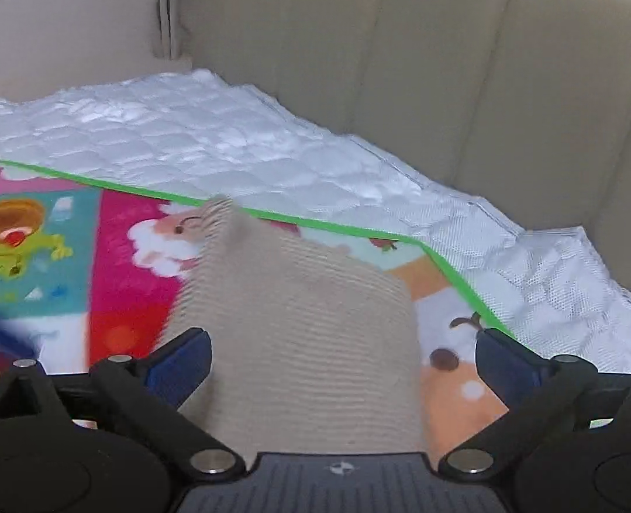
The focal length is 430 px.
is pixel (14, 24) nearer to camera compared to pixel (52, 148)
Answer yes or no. No.
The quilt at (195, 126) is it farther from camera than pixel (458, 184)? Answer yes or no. Yes.
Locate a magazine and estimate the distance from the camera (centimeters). Not in this picture.
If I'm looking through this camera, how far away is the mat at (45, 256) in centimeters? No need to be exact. 32 cm.
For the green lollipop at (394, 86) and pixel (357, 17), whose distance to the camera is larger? Green lollipop not found.
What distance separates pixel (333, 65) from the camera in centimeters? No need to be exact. 59 cm.
